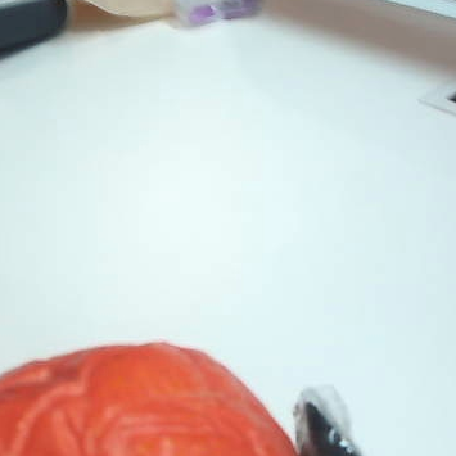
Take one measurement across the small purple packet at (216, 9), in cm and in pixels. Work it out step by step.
Physical span ≈ 8.3 cm
Opposite edges: (174, 1), (253, 16)
Span in the image = √((253 - 174)² + (16 - 1)²) = 80 px
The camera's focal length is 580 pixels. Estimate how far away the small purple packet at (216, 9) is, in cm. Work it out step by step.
Depth = focal length × physical span / span in the image = 580 × 8.3 / 80 = 60.2 cm
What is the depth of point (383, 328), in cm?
26.6
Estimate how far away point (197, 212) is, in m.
0.35
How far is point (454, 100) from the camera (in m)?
0.43
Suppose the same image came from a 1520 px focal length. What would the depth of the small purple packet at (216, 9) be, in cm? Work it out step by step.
Depth = focal length × physical span / span in the image = 1520 × 8.3 / 80 = 157.7 cm
